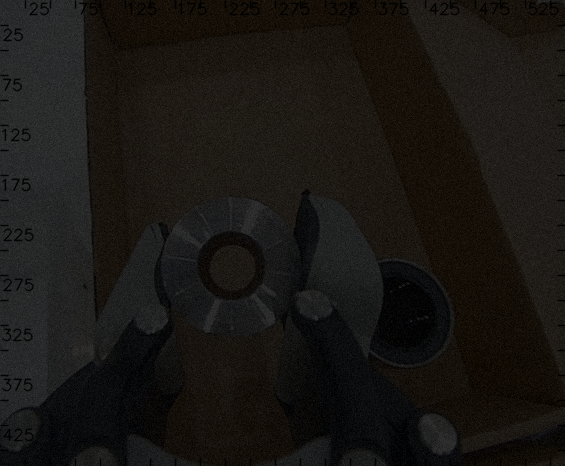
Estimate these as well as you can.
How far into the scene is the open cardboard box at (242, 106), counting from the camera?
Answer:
11.1 inches
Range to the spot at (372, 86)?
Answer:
11.7 inches
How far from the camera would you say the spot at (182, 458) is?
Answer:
7.9 inches
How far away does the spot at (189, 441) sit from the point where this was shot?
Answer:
8.2 inches
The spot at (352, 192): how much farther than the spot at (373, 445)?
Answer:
8.1 inches
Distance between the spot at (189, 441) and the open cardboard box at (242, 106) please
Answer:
9.3 inches
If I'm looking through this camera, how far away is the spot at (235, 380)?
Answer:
8.7 inches
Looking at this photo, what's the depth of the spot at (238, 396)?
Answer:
8.6 inches
